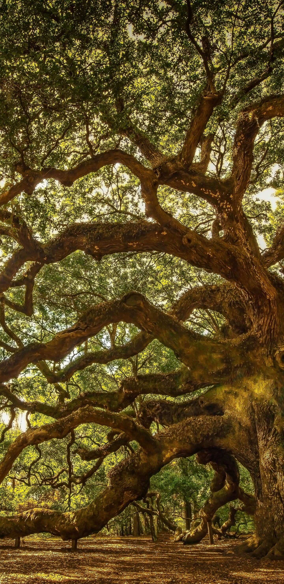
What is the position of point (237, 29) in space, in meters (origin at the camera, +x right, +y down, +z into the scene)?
(2.10, -5.78, 8.30)

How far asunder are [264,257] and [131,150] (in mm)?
4605

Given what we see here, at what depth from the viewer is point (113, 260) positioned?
514 inches

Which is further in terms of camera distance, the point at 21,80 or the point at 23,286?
the point at 23,286

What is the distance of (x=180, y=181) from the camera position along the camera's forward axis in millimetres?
8211

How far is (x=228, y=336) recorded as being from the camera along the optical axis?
10.8 metres

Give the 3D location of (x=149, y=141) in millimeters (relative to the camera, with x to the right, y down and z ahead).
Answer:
(178, -3736, 9344)

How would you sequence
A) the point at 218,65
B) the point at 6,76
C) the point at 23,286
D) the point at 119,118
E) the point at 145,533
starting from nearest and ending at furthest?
the point at 6,76, the point at 119,118, the point at 218,65, the point at 23,286, the point at 145,533

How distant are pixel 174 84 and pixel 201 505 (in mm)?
20943

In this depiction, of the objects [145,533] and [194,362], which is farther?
[145,533]

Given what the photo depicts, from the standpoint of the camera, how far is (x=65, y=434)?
8.48 metres

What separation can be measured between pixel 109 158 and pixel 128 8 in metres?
2.76

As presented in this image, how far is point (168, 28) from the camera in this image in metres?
7.77

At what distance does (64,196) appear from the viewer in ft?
37.0

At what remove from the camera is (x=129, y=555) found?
31.3 feet

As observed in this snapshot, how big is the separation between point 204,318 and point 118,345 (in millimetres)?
4808

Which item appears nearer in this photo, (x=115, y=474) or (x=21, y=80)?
(x=21, y=80)

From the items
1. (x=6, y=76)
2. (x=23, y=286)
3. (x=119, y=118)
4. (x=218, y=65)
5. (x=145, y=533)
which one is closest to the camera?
(x=6, y=76)

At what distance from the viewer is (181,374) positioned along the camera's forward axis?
9.51 meters

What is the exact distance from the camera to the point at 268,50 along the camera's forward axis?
873 centimetres

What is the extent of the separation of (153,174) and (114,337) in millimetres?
6336

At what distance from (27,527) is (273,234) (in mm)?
11703

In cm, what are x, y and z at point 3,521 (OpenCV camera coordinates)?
(-281, 466, 766)
